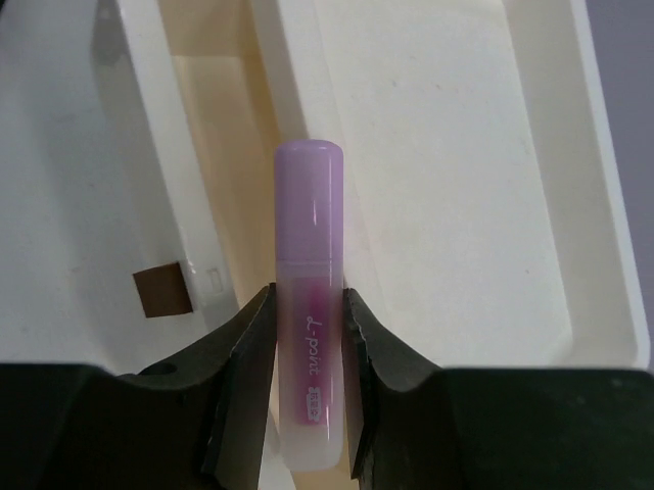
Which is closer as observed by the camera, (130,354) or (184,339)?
(130,354)

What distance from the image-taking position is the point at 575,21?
0.753ft

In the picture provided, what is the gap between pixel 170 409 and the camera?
1.86 inches

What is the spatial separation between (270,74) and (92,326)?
0.26m

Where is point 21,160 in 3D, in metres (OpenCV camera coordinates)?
(-0.229, -0.068, 0.297)

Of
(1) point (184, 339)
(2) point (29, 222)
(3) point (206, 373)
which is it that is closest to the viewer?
(3) point (206, 373)

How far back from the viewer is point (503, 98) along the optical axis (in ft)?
0.80

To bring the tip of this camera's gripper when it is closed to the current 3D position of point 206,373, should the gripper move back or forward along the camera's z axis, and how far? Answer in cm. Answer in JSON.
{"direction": "back", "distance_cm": 7.8}

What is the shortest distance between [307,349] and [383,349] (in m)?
0.06

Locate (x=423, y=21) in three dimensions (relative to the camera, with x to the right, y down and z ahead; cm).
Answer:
(5.0, -11.9, 20.6)

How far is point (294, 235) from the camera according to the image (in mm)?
136

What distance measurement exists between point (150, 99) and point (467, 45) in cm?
17.9

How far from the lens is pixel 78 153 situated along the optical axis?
31.9 centimetres

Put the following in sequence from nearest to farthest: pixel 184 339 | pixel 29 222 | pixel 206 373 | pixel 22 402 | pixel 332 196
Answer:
1. pixel 22 402
2. pixel 206 373
3. pixel 332 196
4. pixel 29 222
5. pixel 184 339

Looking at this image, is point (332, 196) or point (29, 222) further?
point (29, 222)

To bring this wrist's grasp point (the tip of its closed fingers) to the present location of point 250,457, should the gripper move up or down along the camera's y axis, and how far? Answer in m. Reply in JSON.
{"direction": "down", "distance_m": 0.029}

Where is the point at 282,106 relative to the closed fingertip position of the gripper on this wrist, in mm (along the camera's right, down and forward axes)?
(-11, -73, 6)

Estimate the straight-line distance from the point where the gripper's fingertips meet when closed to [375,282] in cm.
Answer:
2.7

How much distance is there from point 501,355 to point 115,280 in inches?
11.52

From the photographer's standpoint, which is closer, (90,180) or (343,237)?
(343,237)

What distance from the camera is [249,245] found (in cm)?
21.9

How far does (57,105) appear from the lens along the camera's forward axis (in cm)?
31.3

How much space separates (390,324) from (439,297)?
1.38 inches

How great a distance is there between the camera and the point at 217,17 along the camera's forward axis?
189mm

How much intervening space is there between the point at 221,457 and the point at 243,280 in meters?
0.15

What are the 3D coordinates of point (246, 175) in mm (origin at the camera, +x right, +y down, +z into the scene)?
(-45, -42, 223)

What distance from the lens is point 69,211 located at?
1.026ft
